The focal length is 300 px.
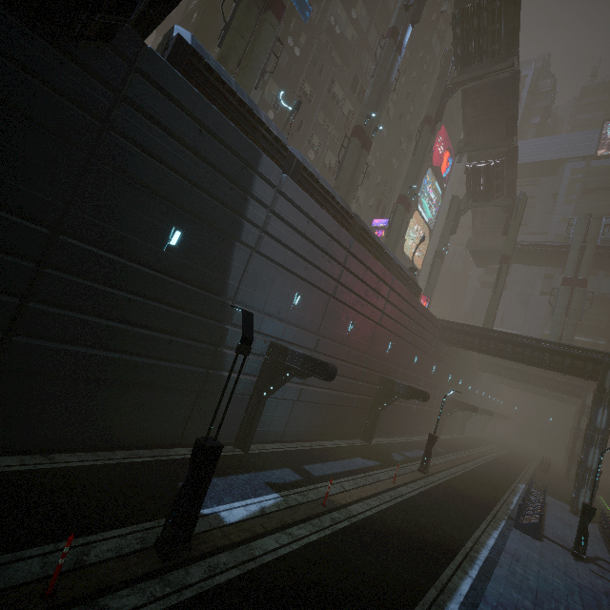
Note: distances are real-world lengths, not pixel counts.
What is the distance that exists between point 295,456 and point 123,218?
1263cm

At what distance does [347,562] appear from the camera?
8.51 m

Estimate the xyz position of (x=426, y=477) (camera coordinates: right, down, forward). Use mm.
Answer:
(7614, 10779, 19109)

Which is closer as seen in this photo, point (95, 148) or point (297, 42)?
point (95, 148)

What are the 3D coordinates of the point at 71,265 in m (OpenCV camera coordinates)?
(-6.35, -1.07, 8.27)

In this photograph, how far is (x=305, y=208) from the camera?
1431cm

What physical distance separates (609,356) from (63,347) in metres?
33.8

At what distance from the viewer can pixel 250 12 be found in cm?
1525

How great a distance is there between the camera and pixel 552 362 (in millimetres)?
25422

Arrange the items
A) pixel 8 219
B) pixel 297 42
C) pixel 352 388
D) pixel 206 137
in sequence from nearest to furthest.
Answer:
pixel 8 219
pixel 206 137
pixel 352 388
pixel 297 42

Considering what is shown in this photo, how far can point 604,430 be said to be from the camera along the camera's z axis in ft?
73.8

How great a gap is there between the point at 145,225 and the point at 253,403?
844cm

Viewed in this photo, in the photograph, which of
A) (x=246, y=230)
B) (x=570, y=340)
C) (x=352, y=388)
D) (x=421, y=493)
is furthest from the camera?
(x=570, y=340)

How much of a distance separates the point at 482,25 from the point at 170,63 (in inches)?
1178

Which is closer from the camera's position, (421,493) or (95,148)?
(95,148)

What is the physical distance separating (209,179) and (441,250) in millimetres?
35667

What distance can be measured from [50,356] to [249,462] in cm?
805

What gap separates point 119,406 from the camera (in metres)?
10.0

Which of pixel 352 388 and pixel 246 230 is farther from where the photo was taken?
pixel 352 388

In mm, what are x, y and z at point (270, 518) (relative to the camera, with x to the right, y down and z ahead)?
(-1053, 6478, 9234)

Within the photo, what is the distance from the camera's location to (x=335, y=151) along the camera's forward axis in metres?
31.7

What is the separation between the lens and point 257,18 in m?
15.6

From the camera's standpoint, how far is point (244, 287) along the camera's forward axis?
42.0 feet
